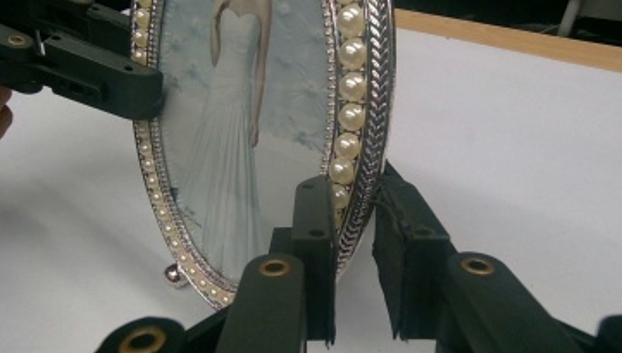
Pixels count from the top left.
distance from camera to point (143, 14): 152 millimeters.
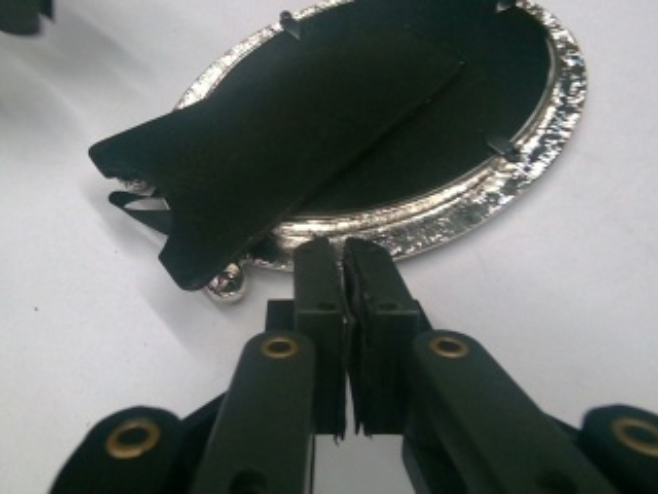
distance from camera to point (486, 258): 143 millimeters.
